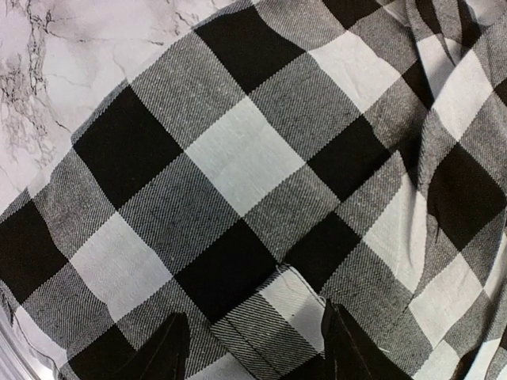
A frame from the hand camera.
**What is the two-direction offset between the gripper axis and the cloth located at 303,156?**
It's 2.4 cm right and 4.9 cm up in the gripper's frame.

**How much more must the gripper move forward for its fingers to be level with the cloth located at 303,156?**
4.8 cm in the pointing direction.

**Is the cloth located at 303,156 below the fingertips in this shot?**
No.

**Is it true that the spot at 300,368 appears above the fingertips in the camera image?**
No.

